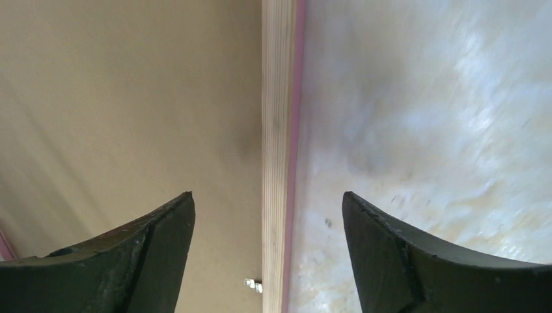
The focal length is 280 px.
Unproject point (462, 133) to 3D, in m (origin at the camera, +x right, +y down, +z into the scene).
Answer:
(0.092, -0.012, 0.138)

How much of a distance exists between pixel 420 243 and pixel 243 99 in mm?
117

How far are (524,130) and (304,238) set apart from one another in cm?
13.5

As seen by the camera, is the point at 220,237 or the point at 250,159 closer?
the point at 250,159

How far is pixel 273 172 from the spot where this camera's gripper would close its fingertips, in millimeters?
27

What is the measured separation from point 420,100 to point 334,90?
42mm

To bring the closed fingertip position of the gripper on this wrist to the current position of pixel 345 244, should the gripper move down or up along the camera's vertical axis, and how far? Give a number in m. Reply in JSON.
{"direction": "down", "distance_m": 0.037}

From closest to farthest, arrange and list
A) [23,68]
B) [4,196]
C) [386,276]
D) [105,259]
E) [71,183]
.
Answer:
[105,259], [386,276], [23,68], [71,183], [4,196]

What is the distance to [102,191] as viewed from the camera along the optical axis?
0.233 meters

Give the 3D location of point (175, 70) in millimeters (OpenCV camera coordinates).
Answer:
(-60, -53, 167)

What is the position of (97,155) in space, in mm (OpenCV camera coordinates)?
(-138, -2, 216)

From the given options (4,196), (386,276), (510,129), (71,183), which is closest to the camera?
(386,276)

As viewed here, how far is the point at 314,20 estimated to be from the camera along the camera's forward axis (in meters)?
0.136

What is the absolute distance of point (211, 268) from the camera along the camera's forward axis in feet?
0.772

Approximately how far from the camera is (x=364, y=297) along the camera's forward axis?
114mm

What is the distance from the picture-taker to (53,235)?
0.959 ft

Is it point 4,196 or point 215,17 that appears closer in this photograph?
point 215,17

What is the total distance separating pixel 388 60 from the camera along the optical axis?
0.439 feet

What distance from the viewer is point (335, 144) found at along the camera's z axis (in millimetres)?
160

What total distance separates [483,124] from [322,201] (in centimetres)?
9.4

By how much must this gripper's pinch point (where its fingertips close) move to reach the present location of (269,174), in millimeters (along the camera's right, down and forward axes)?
(0, -11, 25)

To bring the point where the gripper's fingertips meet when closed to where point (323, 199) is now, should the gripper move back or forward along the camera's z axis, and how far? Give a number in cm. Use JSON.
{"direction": "forward", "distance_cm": 2.8}

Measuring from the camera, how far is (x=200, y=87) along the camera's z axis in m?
0.167

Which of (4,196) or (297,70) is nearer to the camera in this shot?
(297,70)

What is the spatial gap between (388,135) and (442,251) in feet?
0.277

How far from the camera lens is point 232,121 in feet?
0.562

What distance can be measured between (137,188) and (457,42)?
8.81 inches
